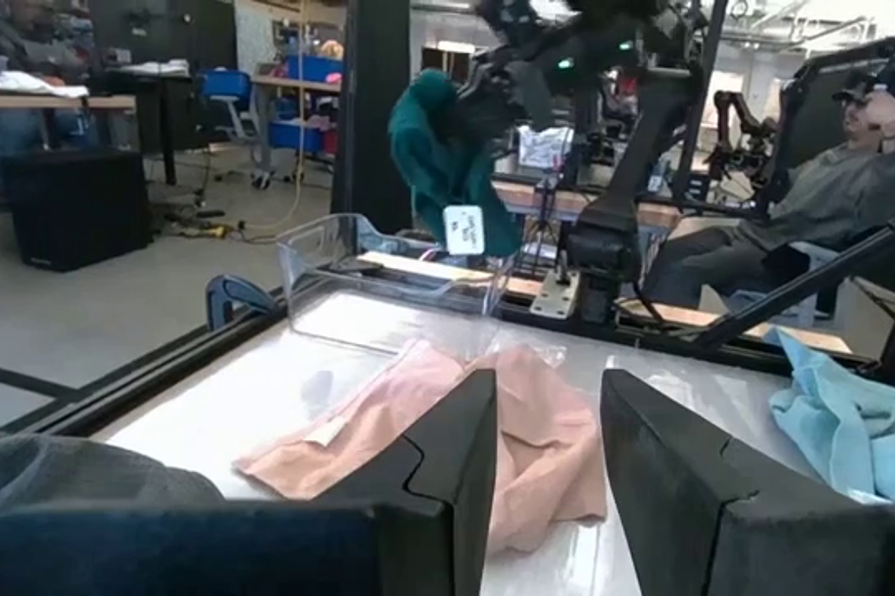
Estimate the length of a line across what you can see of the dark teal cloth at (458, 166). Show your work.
Actual span ≈ 8.4 cm
Endpoints: (411, 187), (490, 153)
Span in the image = √((490 - 411)² + (187 - 153)²) = 86 px
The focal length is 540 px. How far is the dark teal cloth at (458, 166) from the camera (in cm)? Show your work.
Depth = focal length · actual span / span in the image = 540 · 8.4 / 86 = 52.7 cm
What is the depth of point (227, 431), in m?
0.454
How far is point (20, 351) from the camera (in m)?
2.191
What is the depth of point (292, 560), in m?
0.036
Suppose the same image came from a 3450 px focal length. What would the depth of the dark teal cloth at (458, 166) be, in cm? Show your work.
Depth = focal length · actual span / span in the image = 3450 · 8.4 / 86 = 337.0 cm
